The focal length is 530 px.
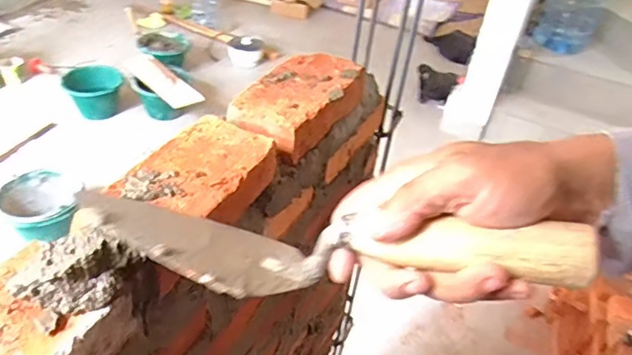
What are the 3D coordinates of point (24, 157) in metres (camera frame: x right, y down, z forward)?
(-1.164, -0.078, 2.095)

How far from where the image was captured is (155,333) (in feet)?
1.173

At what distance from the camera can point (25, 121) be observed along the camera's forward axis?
221.3cm

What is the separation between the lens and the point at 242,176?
40.1 centimetres

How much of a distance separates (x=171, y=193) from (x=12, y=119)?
7.214 feet

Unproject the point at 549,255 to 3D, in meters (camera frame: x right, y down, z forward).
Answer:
(0.114, 0.038, 0.256)

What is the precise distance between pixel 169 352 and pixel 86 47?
8.481ft

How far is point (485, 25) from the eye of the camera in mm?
2193

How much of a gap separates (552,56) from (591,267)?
101.17 inches

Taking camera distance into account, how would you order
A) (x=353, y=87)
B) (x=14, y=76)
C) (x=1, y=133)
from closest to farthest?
1. (x=353, y=87)
2. (x=1, y=133)
3. (x=14, y=76)

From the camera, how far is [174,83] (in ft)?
7.413

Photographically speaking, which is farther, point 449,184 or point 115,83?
point 115,83

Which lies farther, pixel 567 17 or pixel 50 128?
pixel 567 17

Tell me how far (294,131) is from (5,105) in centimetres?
225.6

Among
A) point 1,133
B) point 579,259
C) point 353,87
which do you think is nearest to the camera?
point 579,259

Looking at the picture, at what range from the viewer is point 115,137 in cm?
226.8

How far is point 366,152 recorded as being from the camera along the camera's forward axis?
66.1 cm

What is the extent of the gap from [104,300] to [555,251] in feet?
0.788

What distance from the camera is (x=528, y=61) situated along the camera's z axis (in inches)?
94.34

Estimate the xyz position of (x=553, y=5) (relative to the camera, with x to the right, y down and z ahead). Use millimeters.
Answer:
(1125, -816, 2486)

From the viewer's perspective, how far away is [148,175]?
1.265ft

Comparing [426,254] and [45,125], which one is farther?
[45,125]

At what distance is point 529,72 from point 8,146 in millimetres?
2286
